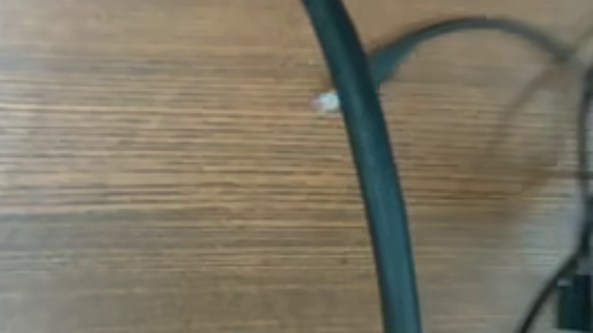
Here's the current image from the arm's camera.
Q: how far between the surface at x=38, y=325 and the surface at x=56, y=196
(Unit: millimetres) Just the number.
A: 50
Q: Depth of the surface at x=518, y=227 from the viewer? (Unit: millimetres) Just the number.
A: 306
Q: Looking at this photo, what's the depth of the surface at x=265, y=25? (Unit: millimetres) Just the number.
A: 284
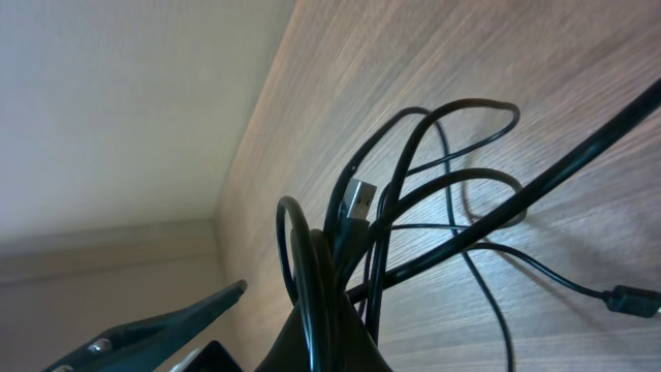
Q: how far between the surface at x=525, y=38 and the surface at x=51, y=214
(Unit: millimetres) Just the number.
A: 962
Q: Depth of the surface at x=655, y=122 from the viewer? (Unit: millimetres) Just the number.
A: 165
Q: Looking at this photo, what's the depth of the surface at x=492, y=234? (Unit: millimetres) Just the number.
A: 243
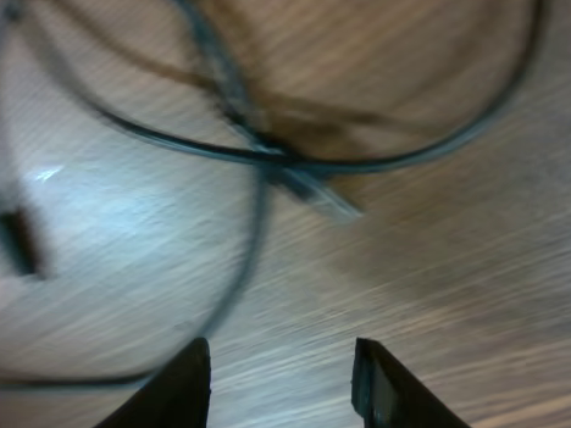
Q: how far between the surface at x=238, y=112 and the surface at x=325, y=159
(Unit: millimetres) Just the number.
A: 30
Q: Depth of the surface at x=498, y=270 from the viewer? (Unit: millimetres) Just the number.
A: 116
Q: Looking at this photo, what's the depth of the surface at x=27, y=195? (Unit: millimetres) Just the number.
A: 149
